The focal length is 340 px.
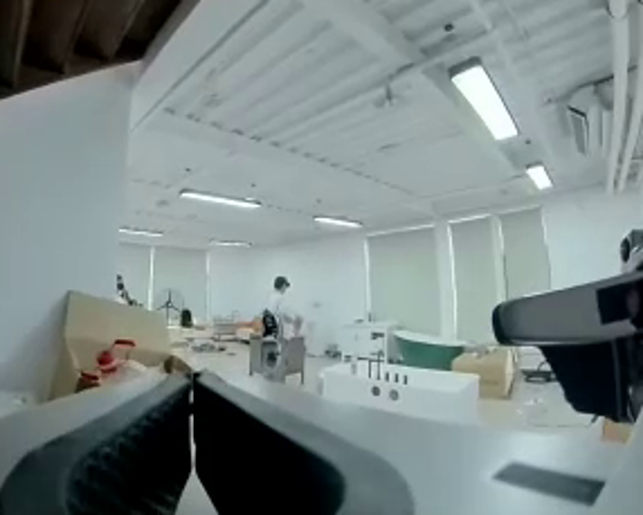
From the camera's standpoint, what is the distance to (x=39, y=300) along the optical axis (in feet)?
3.874

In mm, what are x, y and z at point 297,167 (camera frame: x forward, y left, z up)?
(3622, 222, 954)

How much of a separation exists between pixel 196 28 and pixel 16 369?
5.886 feet

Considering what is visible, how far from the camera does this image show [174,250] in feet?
17.764

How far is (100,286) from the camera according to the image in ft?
4.747

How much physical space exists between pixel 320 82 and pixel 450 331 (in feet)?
16.453

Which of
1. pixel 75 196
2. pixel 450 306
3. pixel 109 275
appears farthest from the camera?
pixel 450 306

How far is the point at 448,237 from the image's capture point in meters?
6.151

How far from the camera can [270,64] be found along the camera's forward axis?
1990 millimetres

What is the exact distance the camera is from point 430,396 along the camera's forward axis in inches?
123.39

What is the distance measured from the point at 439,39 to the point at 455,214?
4472 millimetres

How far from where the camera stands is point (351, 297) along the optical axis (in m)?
6.546

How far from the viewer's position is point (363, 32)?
1.545m

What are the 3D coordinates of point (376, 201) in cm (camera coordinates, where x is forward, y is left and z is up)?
(531.9, -84.0, 82.5)

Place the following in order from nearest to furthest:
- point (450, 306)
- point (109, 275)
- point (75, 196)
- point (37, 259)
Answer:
point (37, 259)
point (75, 196)
point (109, 275)
point (450, 306)

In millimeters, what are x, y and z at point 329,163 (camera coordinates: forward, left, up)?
(3893, -120, 1058)

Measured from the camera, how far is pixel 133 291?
15.993 feet

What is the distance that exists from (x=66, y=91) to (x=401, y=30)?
75.64 inches

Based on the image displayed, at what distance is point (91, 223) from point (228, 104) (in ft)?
4.953

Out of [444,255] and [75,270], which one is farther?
[444,255]

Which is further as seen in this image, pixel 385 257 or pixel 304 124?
pixel 385 257

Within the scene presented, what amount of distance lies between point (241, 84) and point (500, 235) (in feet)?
16.854
